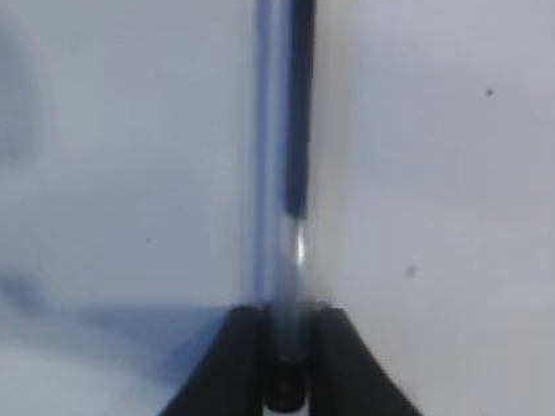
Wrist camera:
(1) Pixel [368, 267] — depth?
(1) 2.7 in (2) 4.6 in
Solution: 2
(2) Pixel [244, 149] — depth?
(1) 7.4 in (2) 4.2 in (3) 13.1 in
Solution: 2
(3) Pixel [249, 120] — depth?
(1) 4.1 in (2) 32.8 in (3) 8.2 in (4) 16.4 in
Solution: 1
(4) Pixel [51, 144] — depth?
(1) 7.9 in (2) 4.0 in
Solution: 2
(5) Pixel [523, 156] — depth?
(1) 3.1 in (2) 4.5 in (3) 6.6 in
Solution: 2
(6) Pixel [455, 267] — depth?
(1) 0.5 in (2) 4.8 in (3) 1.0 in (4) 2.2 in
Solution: 2
